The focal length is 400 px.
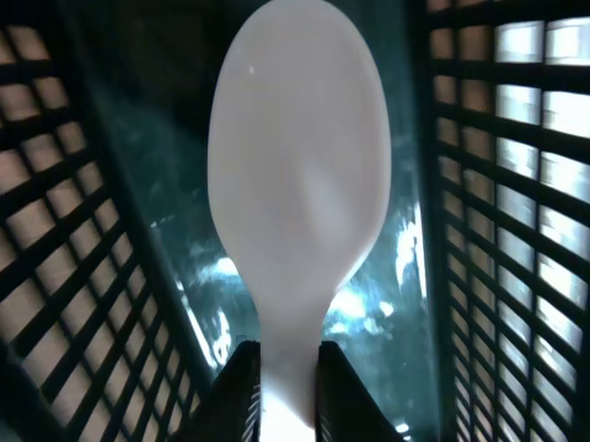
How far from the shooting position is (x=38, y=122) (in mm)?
93

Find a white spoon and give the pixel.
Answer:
[299,160]

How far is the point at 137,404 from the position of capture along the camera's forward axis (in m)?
0.11

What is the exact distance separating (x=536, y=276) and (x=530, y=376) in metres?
0.03

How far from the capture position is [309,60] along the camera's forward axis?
104mm

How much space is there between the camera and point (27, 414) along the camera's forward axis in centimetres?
7.5

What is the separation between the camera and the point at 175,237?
0.14 m

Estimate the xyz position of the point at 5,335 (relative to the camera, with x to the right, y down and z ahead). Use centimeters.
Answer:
(-5.5, 2.2, 7.3)

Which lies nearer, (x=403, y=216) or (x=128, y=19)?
(x=128, y=19)

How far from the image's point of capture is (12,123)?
8.5cm

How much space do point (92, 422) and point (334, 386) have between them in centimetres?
6.3

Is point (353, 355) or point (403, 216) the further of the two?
point (353, 355)

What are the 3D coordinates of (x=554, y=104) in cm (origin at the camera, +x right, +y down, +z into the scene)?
(5.0, -2.2, 7.7)

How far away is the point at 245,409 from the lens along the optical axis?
3.01 inches

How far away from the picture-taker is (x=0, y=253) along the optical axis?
0.07 metres

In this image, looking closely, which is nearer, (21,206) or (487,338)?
(21,206)

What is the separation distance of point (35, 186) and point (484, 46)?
0.11 metres

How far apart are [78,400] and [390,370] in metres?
0.14
